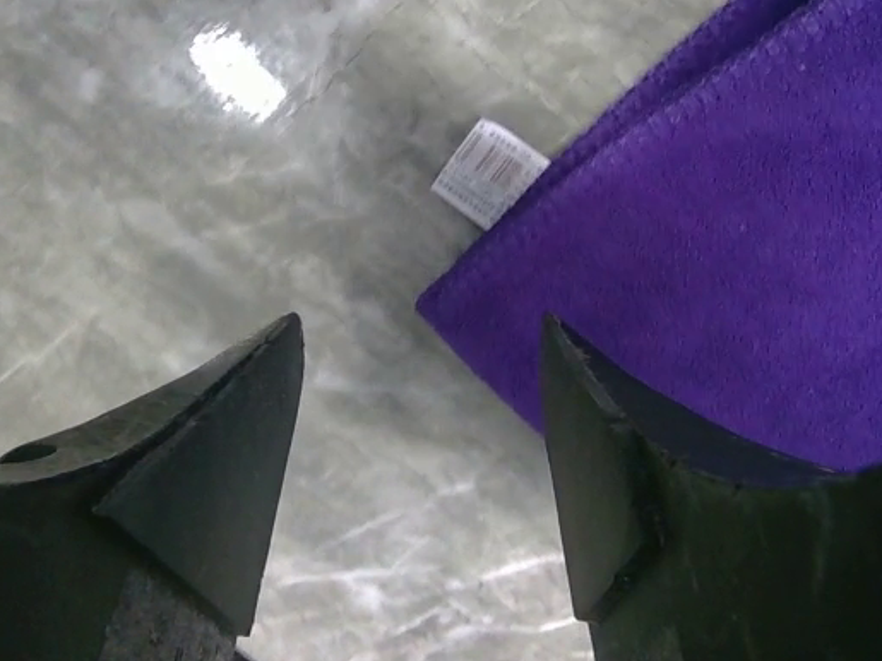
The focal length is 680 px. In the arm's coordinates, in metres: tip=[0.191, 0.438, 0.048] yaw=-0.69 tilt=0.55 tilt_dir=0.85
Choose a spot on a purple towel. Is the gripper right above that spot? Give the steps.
Purple towel: pixel (754, 235)
Where the gripper would land: (420, 284)
Error right in the image ~ 0.081 m
Error up in the image ~ 0.016 m
Image right, in the arm's axes = (cos(yaw), sin(yaw)) = (cos(-0.69), sin(-0.69)) = (0.771, -0.637)
Image up, in the arm's axes = (-sin(yaw), cos(yaw)) = (0.637, 0.771)
Move = error right * image right + error up * image up = 0.081 * (0.771, -0.637) + 0.016 * (0.637, 0.771) = (0.073, -0.039) m
Goal = tip + move = (0.191, 0.438) + (0.073, -0.039) = (0.264, 0.399) m
Distance to move = sqrt(0.073**2 + (-0.039)**2) = 0.083 m
Lined up (within 0.02 m)? 0.083 >= 0.02, so no
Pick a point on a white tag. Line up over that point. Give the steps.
White tag: pixel (494, 166)
Where the gripper would land: (420, 284)
Error right in the image ~ 0.019 m
Error up in the image ~ 0.031 m
Image right, in the arm's axes = (cos(yaw), sin(yaw)) = (cos(-0.69), sin(-0.69)) = (0.771, -0.637)
Image up, in the arm's axes = (-sin(yaw), cos(yaw)) = (0.637, 0.771)
Move = error right * image right + error up * image up = 0.019 * (0.771, -0.637) + 0.031 * (0.637, 0.771) = (0.034, 0.012) m
Goal = tip + move = (0.191, 0.438) + (0.034, 0.012) = (0.225, 0.450) m
Distance to move = sqrt(0.034**2 + 0.012**2) = 0.036 m
Lined up to begin with (within 0.02 m)? 0.036 >= 0.02, so no
